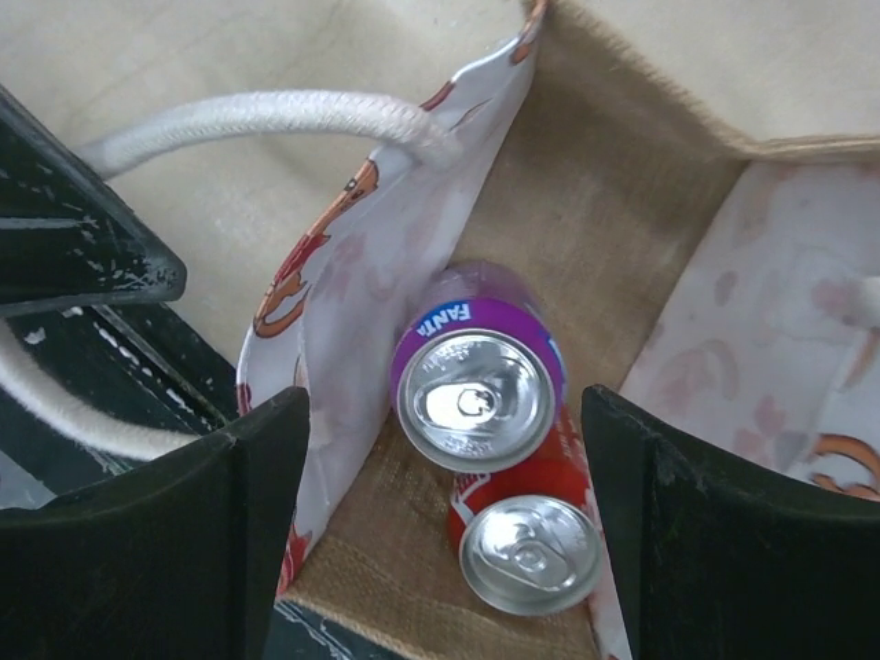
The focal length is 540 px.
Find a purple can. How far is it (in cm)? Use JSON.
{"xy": [477, 371], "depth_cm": 18.0}
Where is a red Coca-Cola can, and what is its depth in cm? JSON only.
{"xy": [524, 535], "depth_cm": 19.9}
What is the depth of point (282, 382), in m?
0.177
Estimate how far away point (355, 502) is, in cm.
21.2
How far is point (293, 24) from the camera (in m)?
0.258
